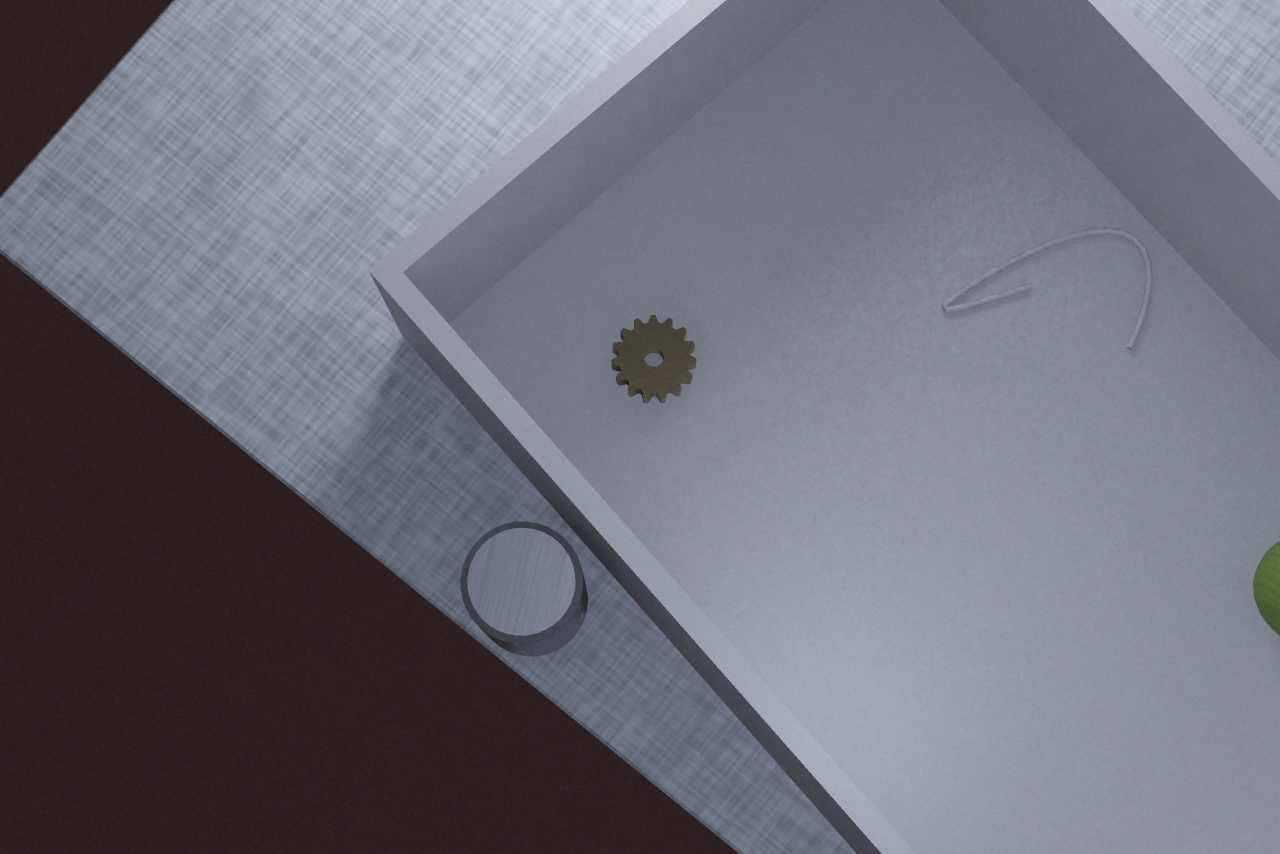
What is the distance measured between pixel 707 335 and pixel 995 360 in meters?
0.174

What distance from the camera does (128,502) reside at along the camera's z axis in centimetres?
220.7

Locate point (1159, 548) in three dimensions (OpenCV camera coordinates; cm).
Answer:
(30.8, 7.2, 127.4)

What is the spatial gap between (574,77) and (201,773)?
42.77 inches

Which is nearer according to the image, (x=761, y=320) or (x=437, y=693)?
(x=761, y=320)

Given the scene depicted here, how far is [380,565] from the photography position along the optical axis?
2.197 metres

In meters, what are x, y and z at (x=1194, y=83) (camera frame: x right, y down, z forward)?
(0.296, -0.184, 1.147)

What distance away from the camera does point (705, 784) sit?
125.4 cm

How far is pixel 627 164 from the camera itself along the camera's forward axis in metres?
1.295

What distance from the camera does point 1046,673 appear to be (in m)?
1.262

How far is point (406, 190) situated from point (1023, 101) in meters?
0.383

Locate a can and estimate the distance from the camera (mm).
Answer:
[525,588], 1150 mm

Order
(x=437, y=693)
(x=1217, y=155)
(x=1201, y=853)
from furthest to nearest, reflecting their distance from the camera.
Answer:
(x=437, y=693) → (x=1201, y=853) → (x=1217, y=155)

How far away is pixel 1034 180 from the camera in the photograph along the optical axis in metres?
1.311

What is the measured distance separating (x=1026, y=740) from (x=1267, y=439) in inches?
9.16

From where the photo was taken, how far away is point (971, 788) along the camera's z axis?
1.250 meters

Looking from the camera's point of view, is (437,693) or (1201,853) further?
(437,693)

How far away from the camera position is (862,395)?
1289mm
